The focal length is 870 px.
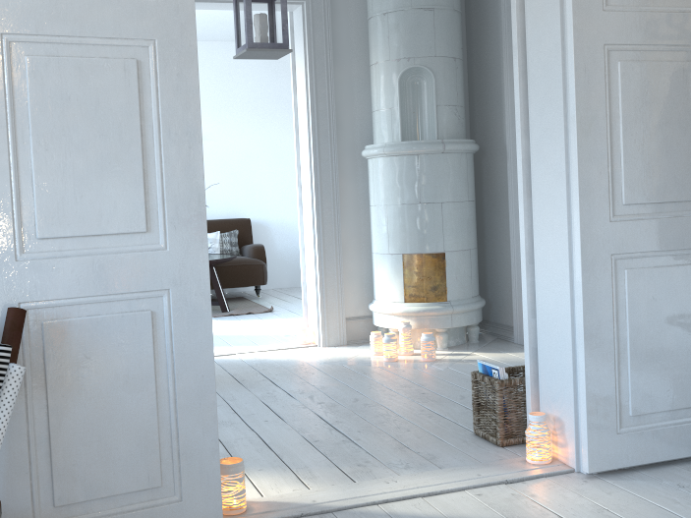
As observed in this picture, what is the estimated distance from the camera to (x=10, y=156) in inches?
90.5

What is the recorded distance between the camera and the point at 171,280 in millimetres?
2521

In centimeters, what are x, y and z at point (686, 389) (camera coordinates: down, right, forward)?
(47, 122, 316)

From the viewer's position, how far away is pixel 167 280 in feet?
8.25

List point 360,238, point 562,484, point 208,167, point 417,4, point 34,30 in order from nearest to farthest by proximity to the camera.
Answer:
point 34,30, point 562,484, point 417,4, point 360,238, point 208,167

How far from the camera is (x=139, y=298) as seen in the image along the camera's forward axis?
2.48 metres

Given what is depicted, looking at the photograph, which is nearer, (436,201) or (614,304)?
(614,304)

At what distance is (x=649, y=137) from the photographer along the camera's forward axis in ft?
10.0

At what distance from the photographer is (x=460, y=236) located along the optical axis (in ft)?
18.4

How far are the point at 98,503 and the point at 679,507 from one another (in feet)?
5.76

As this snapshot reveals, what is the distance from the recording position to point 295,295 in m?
9.21

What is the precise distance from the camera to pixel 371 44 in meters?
5.73

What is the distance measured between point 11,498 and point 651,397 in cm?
212

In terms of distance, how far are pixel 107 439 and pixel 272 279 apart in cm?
751

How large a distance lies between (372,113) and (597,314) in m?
3.12

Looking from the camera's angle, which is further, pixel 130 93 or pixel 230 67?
pixel 230 67

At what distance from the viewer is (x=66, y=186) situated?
2367 mm

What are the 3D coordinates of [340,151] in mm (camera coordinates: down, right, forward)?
(-735, -34, 5963)

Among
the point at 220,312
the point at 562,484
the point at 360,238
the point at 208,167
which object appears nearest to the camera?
the point at 562,484

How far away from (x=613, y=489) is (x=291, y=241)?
23.9 feet

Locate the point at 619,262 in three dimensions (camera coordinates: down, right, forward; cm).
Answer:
(1, 95, 305)

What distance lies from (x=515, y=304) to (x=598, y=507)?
3007 millimetres

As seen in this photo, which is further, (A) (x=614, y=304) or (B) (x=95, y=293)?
(A) (x=614, y=304)
